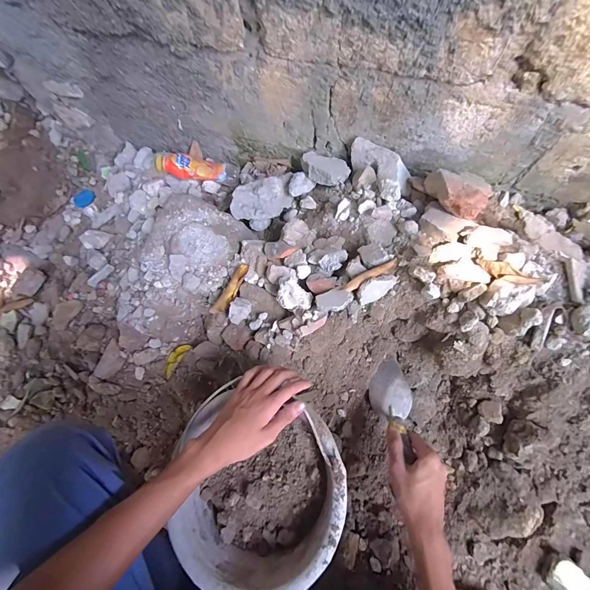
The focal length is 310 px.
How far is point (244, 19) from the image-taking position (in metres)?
0.475

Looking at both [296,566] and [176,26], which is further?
[176,26]

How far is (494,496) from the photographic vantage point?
0.500 meters

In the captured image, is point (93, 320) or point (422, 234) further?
point (93, 320)

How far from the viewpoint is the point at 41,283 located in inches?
29.49

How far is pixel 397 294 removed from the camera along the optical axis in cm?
51.7

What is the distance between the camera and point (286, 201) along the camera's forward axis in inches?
27.45

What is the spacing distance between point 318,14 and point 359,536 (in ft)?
2.618

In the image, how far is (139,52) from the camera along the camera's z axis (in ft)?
1.832

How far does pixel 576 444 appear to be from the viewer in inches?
19.33

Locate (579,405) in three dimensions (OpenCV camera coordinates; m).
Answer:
(0.419, 0.163, 0.456)

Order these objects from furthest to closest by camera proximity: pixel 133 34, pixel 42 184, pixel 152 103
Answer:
pixel 42 184 > pixel 152 103 > pixel 133 34

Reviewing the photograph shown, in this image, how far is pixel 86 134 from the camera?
0.824m

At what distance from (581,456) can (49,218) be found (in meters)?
1.242

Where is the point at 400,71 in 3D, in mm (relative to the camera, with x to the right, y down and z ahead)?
(162, -344, 476)

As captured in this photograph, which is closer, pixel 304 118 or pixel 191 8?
pixel 191 8

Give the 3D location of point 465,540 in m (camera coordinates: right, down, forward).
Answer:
(0.273, 0.393, 0.495)

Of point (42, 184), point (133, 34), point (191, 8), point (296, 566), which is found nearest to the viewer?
point (296, 566)

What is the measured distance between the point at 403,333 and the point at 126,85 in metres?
0.733

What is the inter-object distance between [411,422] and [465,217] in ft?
1.244

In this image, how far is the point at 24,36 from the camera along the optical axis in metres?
0.581

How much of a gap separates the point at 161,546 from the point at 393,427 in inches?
15.01

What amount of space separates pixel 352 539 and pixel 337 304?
389 millimetres
